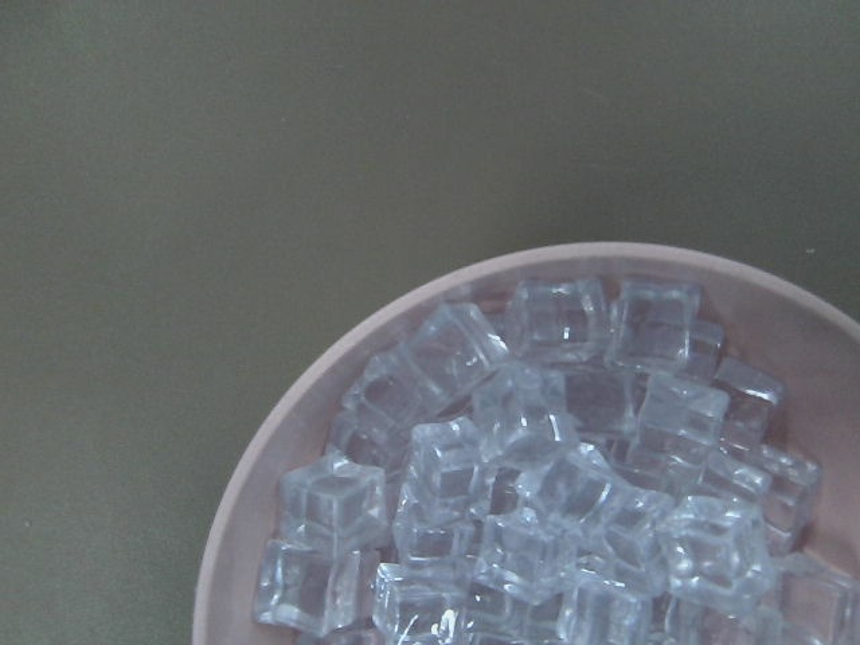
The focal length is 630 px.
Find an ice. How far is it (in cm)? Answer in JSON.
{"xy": [309, 591], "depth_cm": 17.7}
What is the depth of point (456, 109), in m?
0.246
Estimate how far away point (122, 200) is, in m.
0.251
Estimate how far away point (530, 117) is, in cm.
24.5
